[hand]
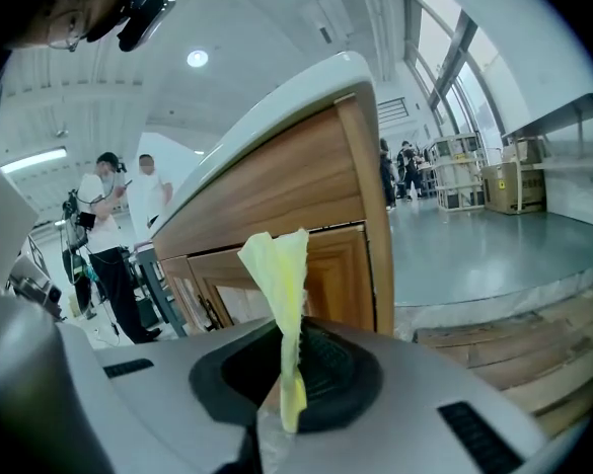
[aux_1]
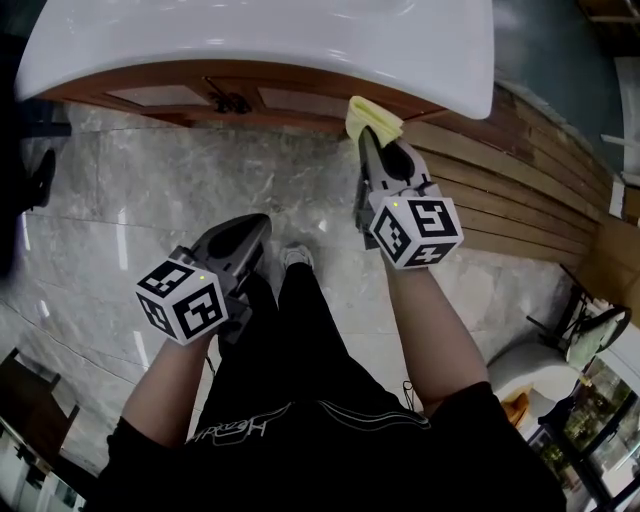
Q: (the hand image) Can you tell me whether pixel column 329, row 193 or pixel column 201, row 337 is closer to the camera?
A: Pixel column 201, row 337, by the look of it.
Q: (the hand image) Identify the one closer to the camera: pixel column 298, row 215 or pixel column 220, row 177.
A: It's pixel column 298, row 215.
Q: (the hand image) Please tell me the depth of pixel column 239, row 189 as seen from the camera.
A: About 0.123 m from the camera.
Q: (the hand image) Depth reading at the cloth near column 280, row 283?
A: About 0.084 m from the camera.
